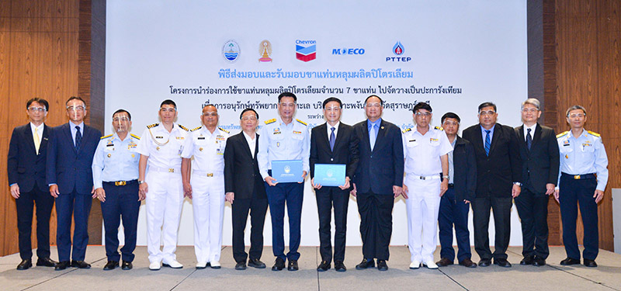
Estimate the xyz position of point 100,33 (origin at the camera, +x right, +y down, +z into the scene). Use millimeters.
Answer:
(-2998, -1596, 6336)

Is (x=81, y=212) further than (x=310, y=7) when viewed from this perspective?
No

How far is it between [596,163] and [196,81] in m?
5.13

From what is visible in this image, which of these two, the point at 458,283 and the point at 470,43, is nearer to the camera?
the point at 458,283

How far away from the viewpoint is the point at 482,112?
15.3 ft

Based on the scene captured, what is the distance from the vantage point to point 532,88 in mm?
6301

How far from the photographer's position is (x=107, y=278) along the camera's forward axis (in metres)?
4.00

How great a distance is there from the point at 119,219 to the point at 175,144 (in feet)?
3.22

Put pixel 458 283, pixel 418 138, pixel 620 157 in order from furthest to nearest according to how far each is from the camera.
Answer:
1. pixel 620 157
2. pixel 418 138
3. pixel 458 283

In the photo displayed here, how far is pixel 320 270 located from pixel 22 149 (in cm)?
333

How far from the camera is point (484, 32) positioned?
6.42 meters

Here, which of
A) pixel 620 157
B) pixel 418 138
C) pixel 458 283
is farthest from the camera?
pixel 620 157

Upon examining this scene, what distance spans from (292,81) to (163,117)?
2.37 meters

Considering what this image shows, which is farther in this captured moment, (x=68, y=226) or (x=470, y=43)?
(x=470, y=43)

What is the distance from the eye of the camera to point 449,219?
4.79 metres

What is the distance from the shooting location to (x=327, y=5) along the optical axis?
6.45m

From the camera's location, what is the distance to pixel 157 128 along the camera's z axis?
4.54 metres

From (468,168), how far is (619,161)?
2.92 metres

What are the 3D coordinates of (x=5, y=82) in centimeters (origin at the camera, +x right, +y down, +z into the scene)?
(-416, -86, 605)

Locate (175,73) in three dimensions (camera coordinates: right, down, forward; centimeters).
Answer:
(-195, -104, 641)

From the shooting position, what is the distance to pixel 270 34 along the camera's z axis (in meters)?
6.44

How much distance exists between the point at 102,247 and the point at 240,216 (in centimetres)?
262

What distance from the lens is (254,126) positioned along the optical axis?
4543 millimetres
